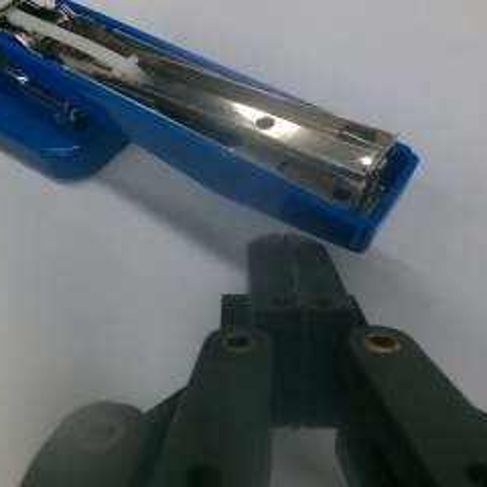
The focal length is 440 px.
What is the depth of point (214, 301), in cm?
11.4
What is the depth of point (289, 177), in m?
0.09
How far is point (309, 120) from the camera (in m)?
0.10
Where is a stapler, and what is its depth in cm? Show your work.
Position in the image: (53, 80)
Endpoints: (75, 178), (136, 30)
Size in pixels = √((136 - 75)² + (178 - 30)²) = 160 px
Actual size ≈ 4.6 cm
Distance = focal length · actual size / size in pixels = 440 · 4.6 / 160 = 12.6 cm
